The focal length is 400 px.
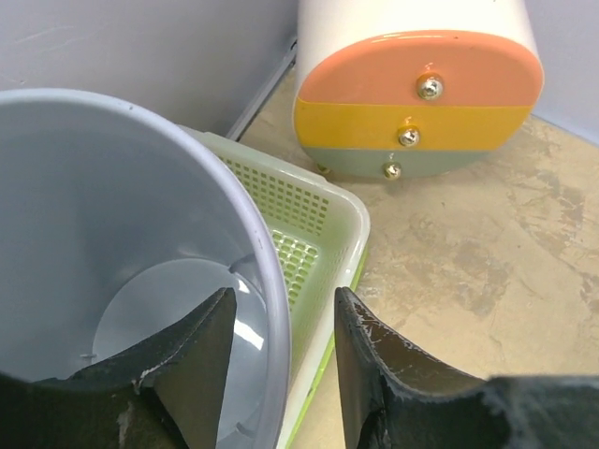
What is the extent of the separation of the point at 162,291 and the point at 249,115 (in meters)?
0.39

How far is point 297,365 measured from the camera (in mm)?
371

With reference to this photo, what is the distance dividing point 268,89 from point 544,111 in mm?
396

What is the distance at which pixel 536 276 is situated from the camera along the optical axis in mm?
492

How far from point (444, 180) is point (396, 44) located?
10.68 inches

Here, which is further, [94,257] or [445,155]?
[445,155]

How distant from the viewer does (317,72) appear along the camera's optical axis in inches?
13.34

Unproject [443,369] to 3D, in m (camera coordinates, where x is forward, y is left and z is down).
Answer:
(0.079, -0.029, 0.029)

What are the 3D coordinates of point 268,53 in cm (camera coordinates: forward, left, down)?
(58.4, 4.5, -24.7)

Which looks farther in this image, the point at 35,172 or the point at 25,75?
the point at 25,75

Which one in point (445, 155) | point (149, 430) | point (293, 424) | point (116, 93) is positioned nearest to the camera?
point (149, 430)

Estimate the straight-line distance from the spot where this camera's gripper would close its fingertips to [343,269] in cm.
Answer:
24.5

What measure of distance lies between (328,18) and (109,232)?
9.78 inches

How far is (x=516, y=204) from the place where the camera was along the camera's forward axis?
20.54 inches

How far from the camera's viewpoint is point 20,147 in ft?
0.62

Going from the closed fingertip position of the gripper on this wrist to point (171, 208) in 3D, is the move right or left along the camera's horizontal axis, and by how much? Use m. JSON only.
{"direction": "left", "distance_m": 0.067}

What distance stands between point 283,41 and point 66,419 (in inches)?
24.96

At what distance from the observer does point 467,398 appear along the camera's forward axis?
38 mm

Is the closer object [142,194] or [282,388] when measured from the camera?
[282,388]

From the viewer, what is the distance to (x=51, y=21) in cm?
29.5

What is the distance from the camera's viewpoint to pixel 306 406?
1.207 feet

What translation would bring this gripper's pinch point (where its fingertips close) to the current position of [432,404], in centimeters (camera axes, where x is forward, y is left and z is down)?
(-10.7, -1.8, -0.7)

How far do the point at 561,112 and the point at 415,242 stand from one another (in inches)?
11.18

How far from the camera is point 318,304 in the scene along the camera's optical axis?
0.40 meters

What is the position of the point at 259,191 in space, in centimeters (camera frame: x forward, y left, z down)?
(46.8, 4.6, -3.8)

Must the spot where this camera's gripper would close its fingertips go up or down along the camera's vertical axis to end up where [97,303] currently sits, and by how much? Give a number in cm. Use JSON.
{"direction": "down", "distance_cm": 2.5}

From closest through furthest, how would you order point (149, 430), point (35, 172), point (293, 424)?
point (149, 430) < point (35, 172) < point (293, 424)
